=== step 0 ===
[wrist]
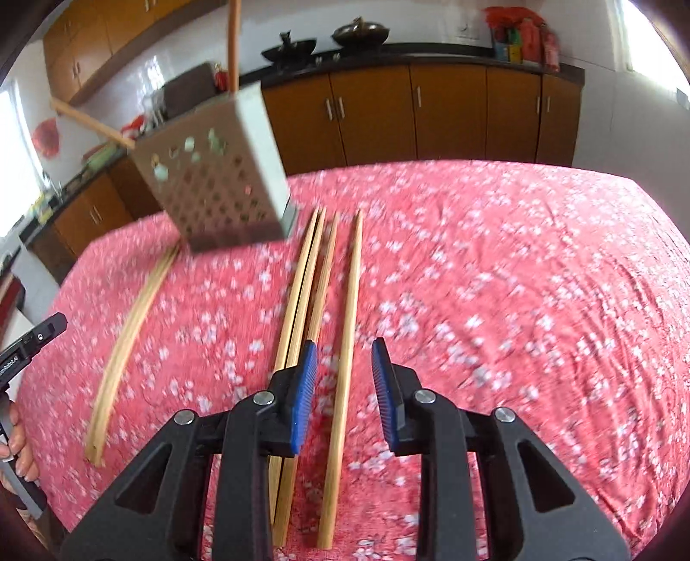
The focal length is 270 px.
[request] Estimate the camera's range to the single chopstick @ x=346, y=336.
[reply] Maybe 16.1 centimeters.
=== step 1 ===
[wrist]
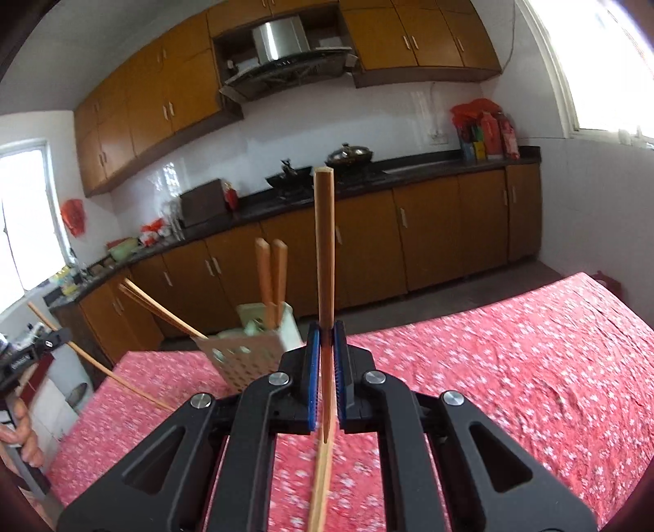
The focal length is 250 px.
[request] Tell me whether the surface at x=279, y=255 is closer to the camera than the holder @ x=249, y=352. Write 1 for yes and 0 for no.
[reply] 1
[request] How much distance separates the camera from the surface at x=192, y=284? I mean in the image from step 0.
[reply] Roughly 23.0 centimeters.
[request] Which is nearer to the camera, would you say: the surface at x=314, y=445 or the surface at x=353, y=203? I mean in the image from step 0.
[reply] Closer: the surface at x=314, y=445
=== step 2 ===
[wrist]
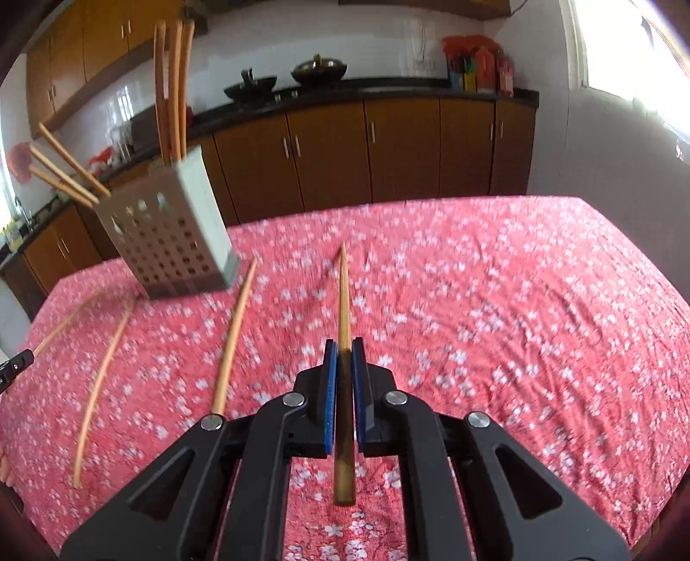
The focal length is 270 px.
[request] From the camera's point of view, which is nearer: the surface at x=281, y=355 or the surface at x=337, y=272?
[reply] Going with the surface at x=281, y=355.
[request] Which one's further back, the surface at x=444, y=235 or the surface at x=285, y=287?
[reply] Probably the surface at x=444, y=235.
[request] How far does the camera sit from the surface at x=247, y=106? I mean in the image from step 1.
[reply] 158.9 centimeters.
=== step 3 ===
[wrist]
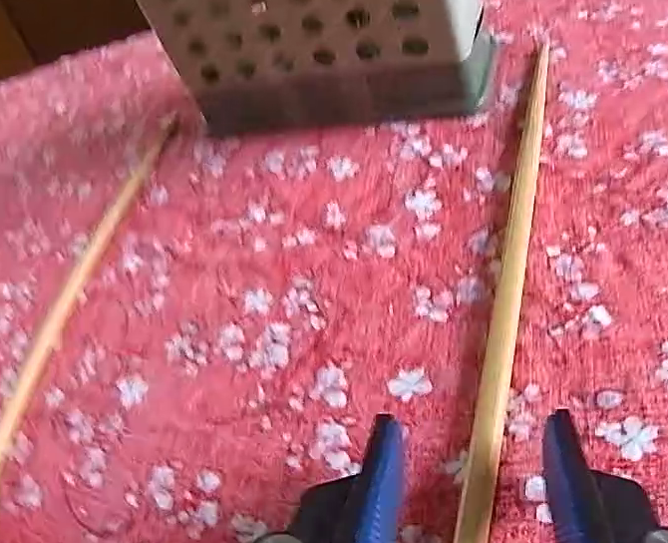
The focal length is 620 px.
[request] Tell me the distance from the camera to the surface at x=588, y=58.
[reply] 22.2 centimeters from the camera.
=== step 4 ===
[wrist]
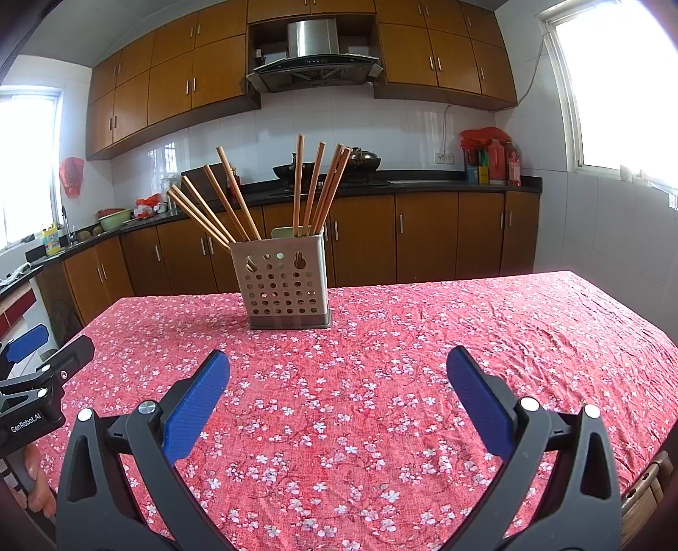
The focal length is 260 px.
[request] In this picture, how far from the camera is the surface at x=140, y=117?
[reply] Approximately 124.9 centimeters.
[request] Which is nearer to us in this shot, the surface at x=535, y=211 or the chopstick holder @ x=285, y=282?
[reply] The closer one is the chopstick holder @ x=285, y=282.
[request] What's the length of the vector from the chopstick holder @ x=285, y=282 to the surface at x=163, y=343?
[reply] Looks like 23.7 centimeters.
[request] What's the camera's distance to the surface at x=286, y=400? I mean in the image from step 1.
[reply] The camera is 6.9 centimeters from the surface at x=286, y=400.
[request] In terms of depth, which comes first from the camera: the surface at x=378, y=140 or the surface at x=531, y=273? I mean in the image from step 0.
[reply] Pretty sure it's the surface at x=531, y=273.
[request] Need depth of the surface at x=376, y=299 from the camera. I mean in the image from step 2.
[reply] I'd say 23.3 centimeters.
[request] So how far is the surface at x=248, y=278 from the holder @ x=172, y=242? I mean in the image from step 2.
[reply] Looks like 8.9 centimeters.
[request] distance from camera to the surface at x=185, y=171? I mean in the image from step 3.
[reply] It's 26.2 centimeters away.
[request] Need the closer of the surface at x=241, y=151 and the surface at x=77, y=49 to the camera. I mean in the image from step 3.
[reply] Closer: the surface at x=241, y=151
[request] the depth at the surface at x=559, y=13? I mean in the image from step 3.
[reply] About 25.2 centimeters.
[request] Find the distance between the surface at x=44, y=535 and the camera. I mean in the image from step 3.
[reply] 16.3 centimeters, roughly.
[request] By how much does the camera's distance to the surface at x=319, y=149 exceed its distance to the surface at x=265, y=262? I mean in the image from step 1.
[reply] 151.6 centimeters, approximately.
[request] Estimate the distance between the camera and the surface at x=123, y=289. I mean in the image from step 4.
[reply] 139.9 centimeters.
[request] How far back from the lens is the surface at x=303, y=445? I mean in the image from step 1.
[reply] About 25.7 centimeters.
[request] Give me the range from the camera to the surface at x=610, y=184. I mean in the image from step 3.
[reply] 17.6 centimeters, roughly.
